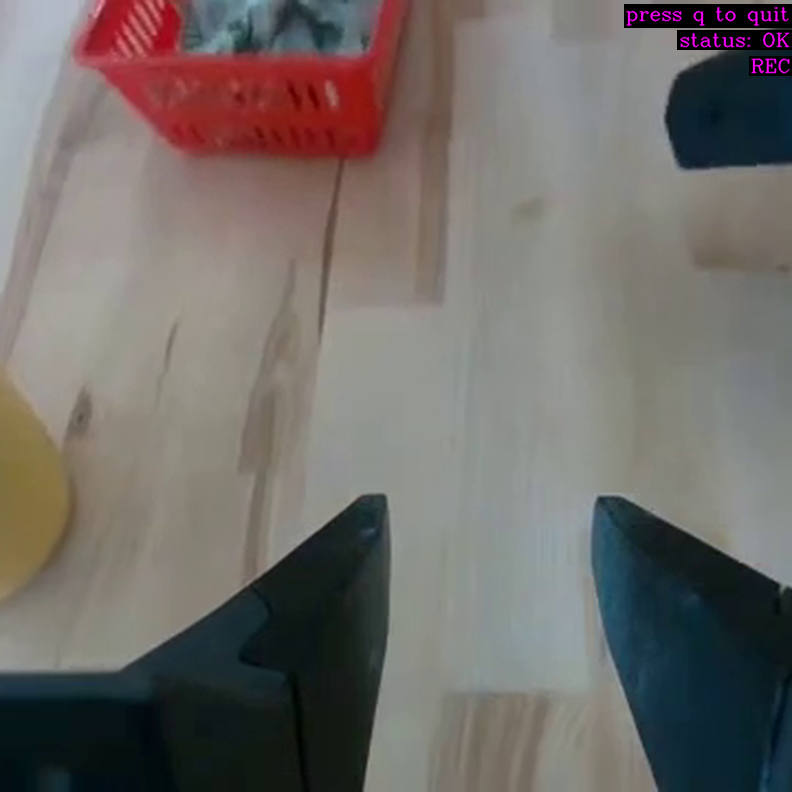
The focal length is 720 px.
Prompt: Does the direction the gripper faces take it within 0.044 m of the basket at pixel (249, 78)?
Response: No

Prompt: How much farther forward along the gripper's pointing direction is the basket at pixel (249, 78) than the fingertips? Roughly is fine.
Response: Approx. 0.17 m

